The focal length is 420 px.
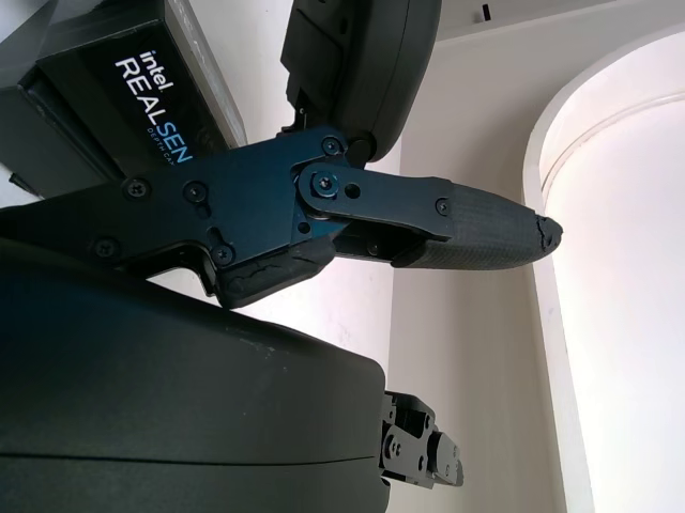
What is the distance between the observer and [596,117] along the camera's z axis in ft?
2.47

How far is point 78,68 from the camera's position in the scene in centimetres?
13.0

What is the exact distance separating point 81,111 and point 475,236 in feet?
0.44

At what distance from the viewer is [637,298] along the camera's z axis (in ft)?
2.04

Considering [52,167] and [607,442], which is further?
[607,442]

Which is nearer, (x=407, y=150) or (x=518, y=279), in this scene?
(x=518, y=279)

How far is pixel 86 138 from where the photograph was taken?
14.7 cm

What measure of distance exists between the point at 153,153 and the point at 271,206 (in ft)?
0.33

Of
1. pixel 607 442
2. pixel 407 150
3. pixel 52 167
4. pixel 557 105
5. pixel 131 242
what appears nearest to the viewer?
pixel 131 242

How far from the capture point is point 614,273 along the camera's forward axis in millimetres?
647

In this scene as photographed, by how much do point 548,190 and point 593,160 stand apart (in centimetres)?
10.2

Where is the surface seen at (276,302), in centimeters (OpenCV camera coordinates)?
(-6.4, 3.9, 36.0)

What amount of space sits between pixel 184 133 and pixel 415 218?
105 millimetres

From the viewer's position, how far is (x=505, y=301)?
0.69 metres

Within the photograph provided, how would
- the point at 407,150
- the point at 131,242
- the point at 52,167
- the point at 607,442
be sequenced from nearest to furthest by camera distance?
the point at 131,242, the point at 52,167, the point at 607,442, the point at 407,150

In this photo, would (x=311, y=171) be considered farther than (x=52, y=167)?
No

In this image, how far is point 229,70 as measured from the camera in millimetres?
320

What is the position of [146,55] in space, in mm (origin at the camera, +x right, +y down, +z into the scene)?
(-65, -64, 132)

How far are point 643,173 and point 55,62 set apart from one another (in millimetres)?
821

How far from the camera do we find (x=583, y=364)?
60.6cm

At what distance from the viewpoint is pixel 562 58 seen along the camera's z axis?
0.84 metres

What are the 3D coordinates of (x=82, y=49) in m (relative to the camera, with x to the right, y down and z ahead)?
(-0.082, -0.063, 0.127)

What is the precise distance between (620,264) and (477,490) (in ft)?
1.32
